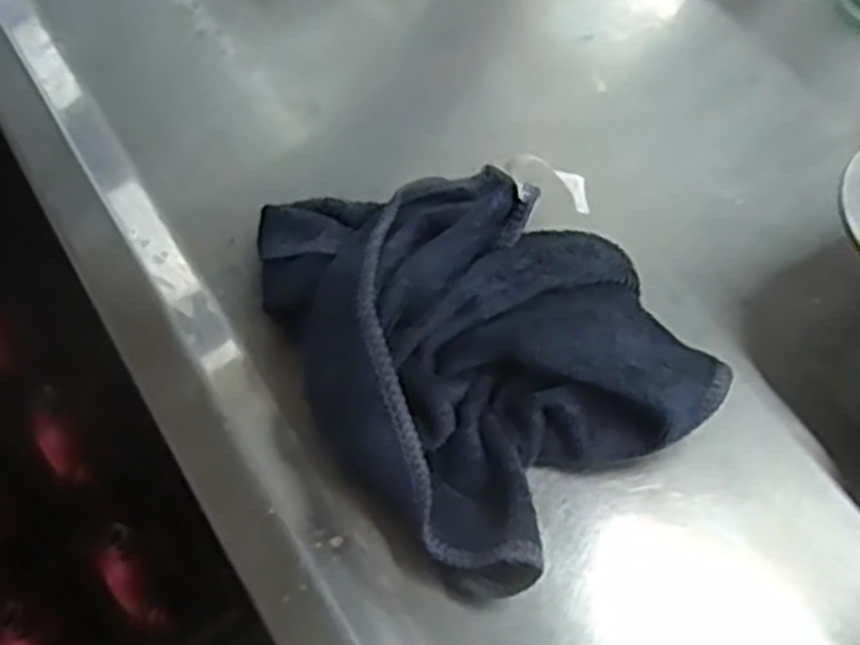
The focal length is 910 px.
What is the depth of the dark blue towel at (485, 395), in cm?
35.4
